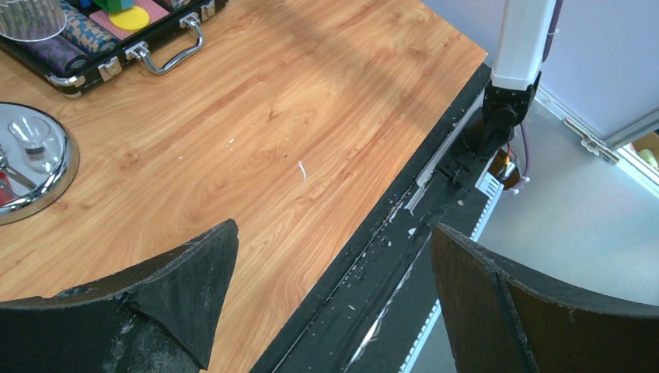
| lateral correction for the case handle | Left. |
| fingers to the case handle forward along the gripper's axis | 33.9 centimeters. |
